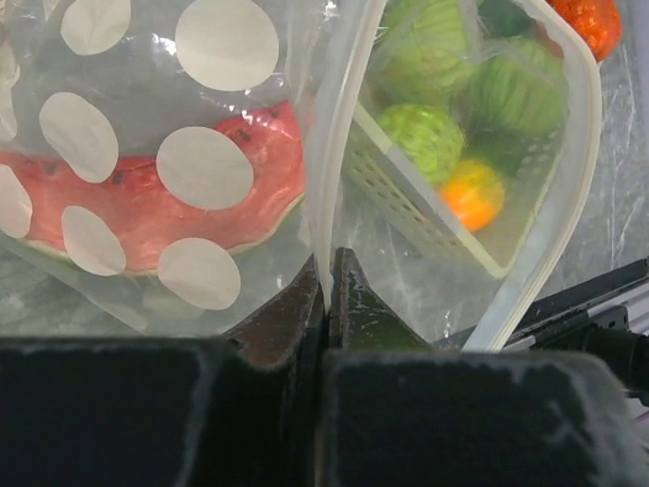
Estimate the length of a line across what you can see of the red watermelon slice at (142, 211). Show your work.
Actual size ~ 6.0 cm
Opposite edges: (133, 156), (153, 271)
Size in pixels = sqrt((153 - 133)**2 + (271 - 156)**2) = 117 px
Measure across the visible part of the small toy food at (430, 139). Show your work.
Actual size ~ 6.2 cm
Opposite edges: (399, 104), (454, 166)
Size in pixels = sqrt((454 - 399)**2 + (166 - 104)**2) = 83 px
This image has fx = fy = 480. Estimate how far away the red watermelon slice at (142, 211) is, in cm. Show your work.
Depth = focal length * actual size / size in pixels = 480 * 6.0 / 117 = 24.6 cm
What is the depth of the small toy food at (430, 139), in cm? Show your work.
Depth = focal length * actual size / size in pixels = 480 * 6.2 / 83 = 35.9 cm
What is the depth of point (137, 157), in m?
0.251
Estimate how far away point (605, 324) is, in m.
0.590
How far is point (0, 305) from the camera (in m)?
0.248
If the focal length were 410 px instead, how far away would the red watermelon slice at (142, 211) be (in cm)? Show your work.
Depth = focal length * actual size / size in pixels = 410 * 6.0 / 117 = 21.0 cm
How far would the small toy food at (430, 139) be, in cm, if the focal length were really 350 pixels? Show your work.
Depth = focal length * actual size / size in pixels = 350 * 6.2 / 83 = 26.1 cm
